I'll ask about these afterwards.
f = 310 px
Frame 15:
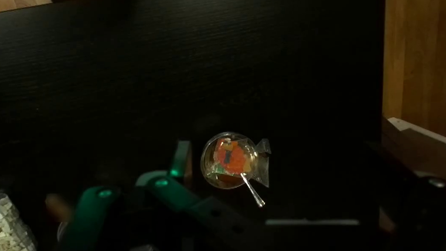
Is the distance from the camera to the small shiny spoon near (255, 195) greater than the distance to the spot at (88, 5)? Yep
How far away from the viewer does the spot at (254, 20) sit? Approximately 60.9 centimeters
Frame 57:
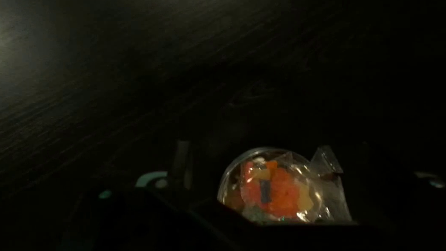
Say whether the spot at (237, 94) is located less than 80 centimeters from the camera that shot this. Yep
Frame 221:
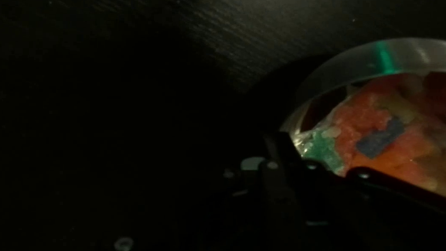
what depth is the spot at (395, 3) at Approximately 20.1 centimeters
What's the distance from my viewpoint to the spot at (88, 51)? Approximately 18.8 centimeters
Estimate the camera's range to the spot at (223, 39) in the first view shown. Approximately 60.6 centimeters
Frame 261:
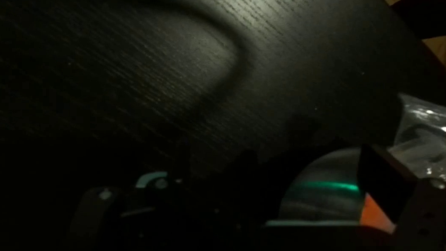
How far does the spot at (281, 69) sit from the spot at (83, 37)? Approximately 14.1 centimeters
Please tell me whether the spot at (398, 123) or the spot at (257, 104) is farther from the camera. The spot at (398, 123)
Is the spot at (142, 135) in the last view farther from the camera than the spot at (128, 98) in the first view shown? Nope
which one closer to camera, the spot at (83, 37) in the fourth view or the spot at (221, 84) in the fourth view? The spot at (83, 37) in the fourth view
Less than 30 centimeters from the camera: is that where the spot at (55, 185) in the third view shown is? Yep
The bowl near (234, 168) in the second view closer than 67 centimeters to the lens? Yep
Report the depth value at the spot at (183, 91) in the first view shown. Approximately 62.0 centimeters
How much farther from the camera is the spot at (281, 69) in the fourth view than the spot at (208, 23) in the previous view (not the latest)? 4.8 centimeters
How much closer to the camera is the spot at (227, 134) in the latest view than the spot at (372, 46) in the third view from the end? 15.5 centimeters
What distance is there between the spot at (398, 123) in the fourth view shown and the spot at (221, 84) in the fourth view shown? Approximately 16.4 centimeters
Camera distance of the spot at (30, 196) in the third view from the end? Approximately 36.8 centimeters
